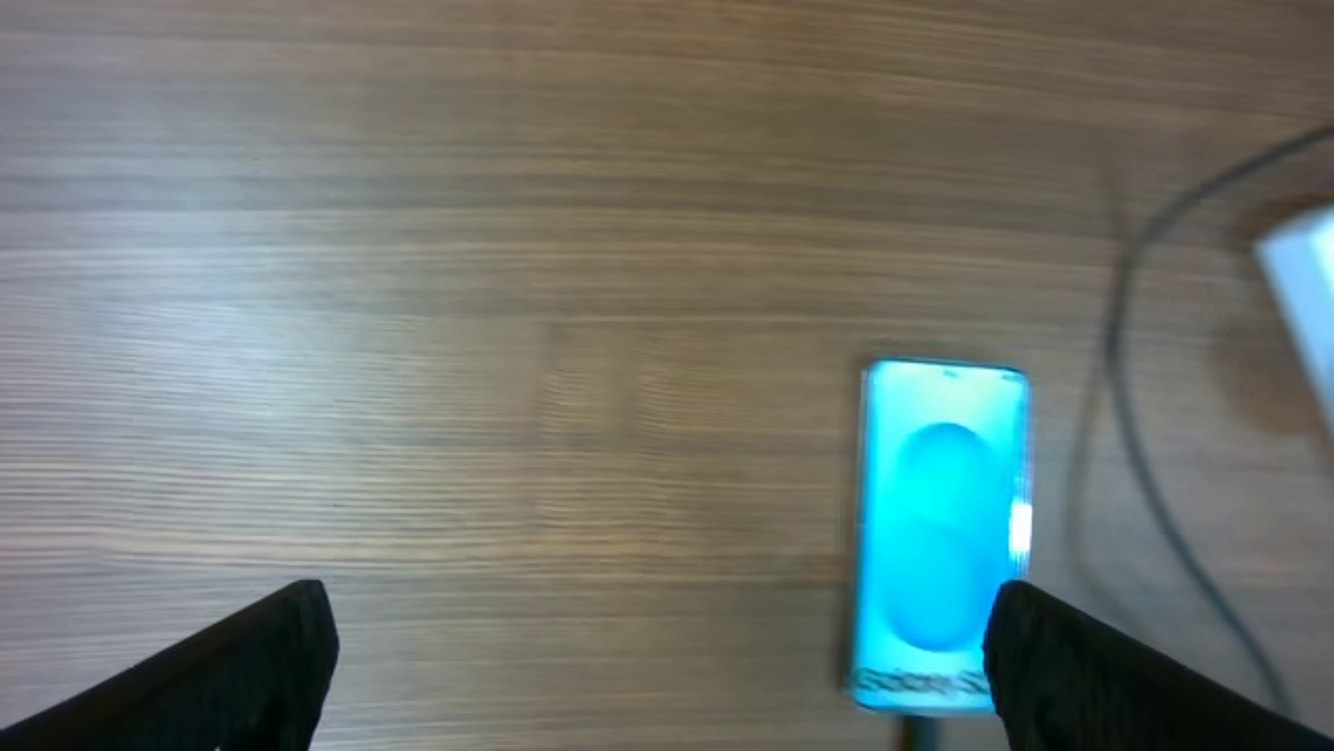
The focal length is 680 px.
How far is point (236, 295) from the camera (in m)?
0.262
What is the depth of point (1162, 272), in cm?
30.9
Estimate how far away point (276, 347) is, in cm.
26.3
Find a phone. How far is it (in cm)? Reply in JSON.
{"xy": [947, 503], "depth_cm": 28.2}
